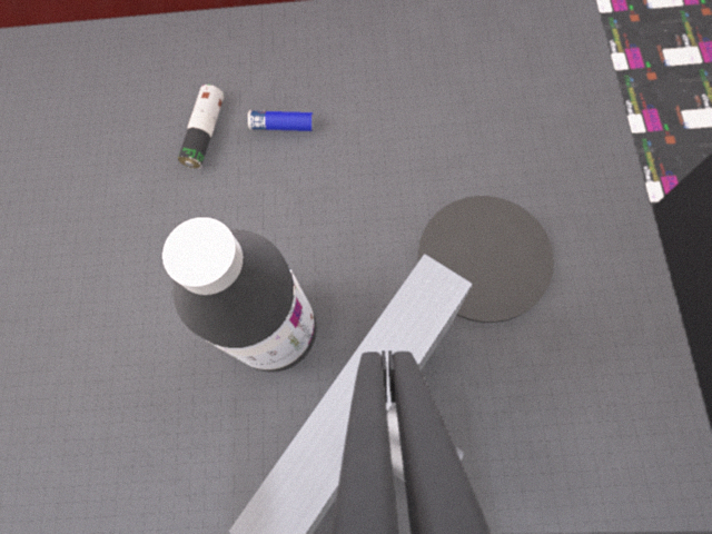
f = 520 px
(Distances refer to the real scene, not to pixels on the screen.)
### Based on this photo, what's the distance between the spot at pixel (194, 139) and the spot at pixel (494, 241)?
23.5 cm

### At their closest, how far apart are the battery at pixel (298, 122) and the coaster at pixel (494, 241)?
11.7 cm

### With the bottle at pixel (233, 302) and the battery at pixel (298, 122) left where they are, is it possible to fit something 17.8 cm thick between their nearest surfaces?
nope

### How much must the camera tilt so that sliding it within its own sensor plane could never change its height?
19 deg

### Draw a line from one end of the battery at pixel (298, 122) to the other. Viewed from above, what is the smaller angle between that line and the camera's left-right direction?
4 deg

